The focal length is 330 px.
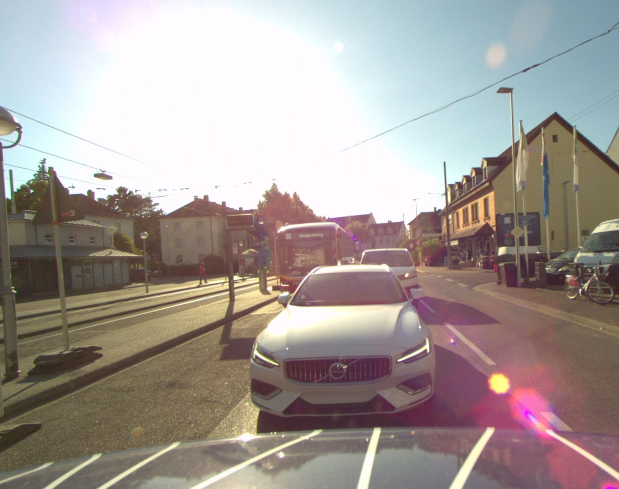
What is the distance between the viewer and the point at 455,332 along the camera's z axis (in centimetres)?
666

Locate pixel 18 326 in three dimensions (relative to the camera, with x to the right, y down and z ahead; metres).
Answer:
(-9.47, 2.81, 13.47)

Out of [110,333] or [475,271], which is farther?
[475,271]

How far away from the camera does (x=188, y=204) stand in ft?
222

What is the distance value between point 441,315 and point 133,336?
25.0ft

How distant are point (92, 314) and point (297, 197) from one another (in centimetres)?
5722

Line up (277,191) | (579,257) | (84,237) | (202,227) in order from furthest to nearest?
(202,227) > (277,191) > (84,237) > (579,257)

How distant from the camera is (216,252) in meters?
63.6

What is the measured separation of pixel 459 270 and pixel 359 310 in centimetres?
2614

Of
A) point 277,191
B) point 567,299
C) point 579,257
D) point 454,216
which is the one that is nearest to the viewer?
point 567,299

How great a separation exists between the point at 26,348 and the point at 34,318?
6.51m

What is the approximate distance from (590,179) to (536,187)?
4786 millimetres

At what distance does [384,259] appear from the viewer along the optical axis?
38.1ft

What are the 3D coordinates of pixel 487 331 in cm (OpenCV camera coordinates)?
(389, 188, 658)

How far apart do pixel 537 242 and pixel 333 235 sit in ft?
70.6

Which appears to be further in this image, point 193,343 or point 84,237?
point 84,237

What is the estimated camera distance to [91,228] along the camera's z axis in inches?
1356

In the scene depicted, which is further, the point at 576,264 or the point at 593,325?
the point at 576,264

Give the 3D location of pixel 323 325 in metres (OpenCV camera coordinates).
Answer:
(0.20, 0.91, 3.75)

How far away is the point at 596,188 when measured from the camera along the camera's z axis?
24.6 metres

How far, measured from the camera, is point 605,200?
80.3ft

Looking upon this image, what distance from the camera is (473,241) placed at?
32.5 meters

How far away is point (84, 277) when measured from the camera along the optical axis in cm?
3068
